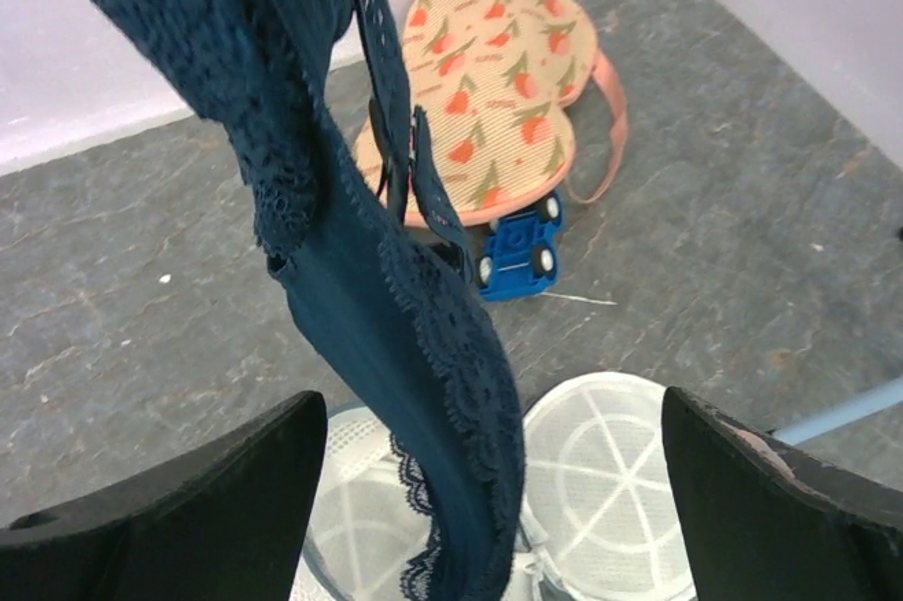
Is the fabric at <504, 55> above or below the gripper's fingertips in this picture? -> Above.
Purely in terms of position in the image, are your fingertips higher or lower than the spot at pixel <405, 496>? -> Higher.
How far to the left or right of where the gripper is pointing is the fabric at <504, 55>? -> 0.9 cm right.
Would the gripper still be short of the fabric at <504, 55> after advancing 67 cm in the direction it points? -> No.
